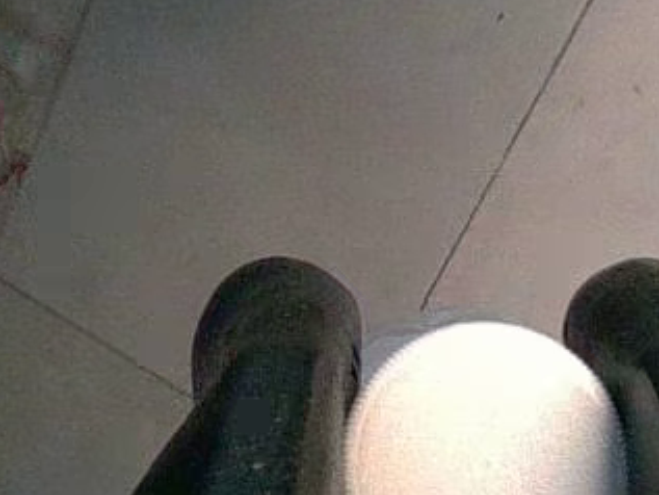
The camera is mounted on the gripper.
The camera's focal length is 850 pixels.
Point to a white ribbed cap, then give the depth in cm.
[481, 471], 7.7 centimeters

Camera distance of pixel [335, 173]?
around 67.7 centimeters

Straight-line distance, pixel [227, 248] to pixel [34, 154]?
around 19.6 centimeters

